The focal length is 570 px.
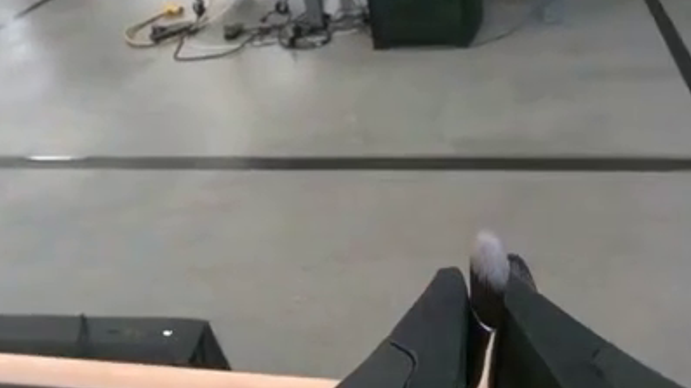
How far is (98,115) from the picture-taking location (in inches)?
96.09

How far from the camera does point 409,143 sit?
192.4cm

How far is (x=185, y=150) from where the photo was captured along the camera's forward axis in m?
2.110

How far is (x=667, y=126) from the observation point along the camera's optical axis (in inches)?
69.07

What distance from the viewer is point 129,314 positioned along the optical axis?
1508 millimetres

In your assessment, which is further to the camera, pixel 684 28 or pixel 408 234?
pixel 684 28

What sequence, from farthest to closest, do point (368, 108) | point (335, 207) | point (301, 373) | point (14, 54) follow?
point (14, 54) > point (368, 108) > point (335, 207) > point (301, 373)

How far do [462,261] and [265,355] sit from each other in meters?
0.532

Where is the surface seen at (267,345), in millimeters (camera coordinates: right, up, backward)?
(-176, -350, -1344)

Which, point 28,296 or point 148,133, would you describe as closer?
point 28,296

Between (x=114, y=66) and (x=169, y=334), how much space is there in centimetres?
235.8

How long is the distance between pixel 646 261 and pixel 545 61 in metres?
1.158

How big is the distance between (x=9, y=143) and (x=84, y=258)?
0.919 m

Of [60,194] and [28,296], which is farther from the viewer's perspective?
[60,194]

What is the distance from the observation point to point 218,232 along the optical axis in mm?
1714

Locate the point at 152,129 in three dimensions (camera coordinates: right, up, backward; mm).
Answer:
(-728, 247, -2278)

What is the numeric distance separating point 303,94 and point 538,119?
0.944 meters

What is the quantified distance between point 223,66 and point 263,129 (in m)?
0.652

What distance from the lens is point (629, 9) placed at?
2.525 meters

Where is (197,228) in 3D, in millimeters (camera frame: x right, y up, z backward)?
(-427, -102, -1738)

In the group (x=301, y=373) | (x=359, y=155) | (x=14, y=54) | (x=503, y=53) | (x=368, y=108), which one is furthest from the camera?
(x=14, y=54)

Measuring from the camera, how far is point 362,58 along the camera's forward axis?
99.04 inches

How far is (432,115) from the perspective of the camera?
2047 mm
